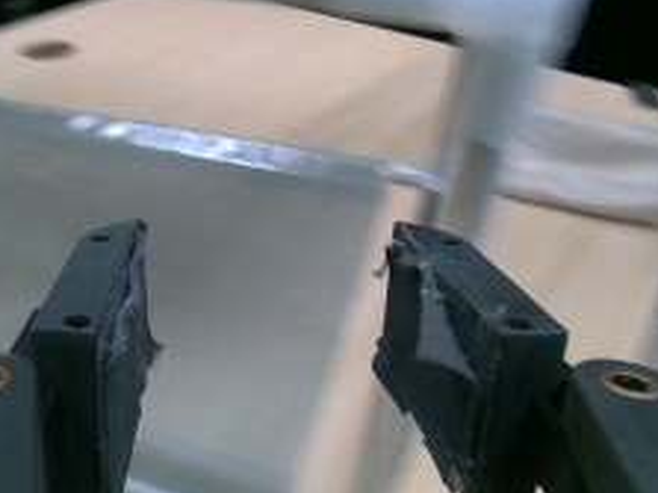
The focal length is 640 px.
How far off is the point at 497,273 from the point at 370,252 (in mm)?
267

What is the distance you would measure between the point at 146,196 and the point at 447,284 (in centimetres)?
32.2

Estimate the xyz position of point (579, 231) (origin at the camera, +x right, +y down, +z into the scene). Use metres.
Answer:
(0.139, -0.008, 0.394)

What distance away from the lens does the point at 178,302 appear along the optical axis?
31.3cm

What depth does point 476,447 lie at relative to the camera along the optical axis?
0.083 m

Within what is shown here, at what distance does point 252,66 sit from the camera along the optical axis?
0.558 metres

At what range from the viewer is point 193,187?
39.6cm

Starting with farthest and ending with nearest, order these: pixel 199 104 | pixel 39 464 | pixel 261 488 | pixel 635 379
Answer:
pixel 199 104 > pixel 261 488 > pixel 635 379 > pixel 39 464

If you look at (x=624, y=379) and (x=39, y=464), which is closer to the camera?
(x=39, y=464)

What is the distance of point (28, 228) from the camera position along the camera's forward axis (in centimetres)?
34.8

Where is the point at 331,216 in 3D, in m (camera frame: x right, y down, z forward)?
(0.000, -0.017, 0.384)

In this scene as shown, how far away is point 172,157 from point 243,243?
0.106 metres

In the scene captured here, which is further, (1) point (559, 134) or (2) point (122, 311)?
(1) point (559, 134)

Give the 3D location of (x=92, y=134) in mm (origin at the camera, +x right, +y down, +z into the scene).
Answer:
(-170, -81, 441)

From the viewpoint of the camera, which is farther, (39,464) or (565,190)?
(565,190)

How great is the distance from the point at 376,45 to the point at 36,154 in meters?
0.337

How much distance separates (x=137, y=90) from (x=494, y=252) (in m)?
0.307

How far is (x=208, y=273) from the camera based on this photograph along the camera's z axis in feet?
1.092

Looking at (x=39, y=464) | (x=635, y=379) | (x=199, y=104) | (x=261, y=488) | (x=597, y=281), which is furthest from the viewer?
(x=199, y=104)

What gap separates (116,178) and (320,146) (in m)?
0.143

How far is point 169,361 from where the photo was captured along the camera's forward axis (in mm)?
282

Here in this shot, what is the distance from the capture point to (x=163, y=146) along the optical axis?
0.434 meters

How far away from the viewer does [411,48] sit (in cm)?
61.3
